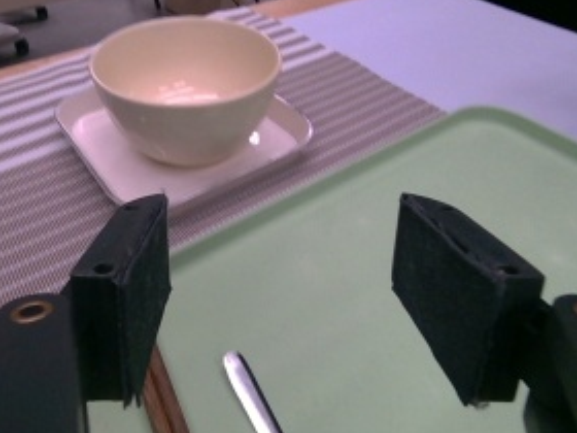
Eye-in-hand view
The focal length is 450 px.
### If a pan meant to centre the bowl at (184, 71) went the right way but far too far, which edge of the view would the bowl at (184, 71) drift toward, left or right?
Right

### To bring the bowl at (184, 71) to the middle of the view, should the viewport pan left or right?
Left

